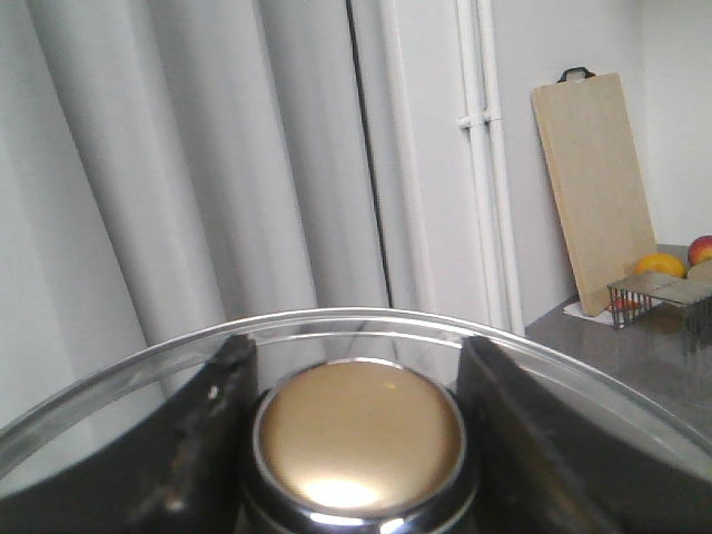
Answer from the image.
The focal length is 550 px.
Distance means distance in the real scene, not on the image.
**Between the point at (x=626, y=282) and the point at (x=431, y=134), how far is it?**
Around 42.5 cm.

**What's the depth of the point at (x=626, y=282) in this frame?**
Approximately 90.3 cm.

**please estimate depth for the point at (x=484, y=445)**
Approximately 9.7 cm.

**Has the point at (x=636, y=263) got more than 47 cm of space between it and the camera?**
yes

